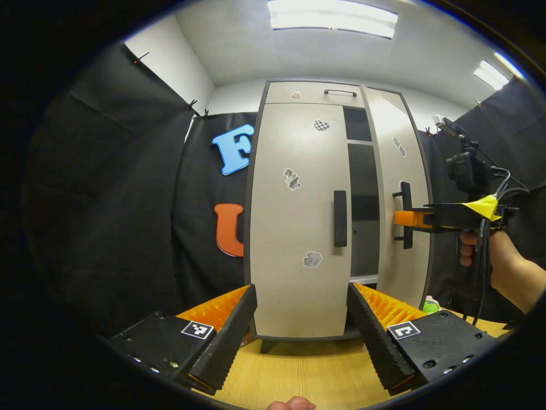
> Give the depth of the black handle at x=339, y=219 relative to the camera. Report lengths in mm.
379
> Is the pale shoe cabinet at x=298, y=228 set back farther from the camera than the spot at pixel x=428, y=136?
No
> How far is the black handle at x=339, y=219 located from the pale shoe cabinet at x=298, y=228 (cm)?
9.9
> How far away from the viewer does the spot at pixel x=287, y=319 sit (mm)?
387
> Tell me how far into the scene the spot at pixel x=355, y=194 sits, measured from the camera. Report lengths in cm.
70.7
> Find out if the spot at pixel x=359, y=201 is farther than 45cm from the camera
Yes
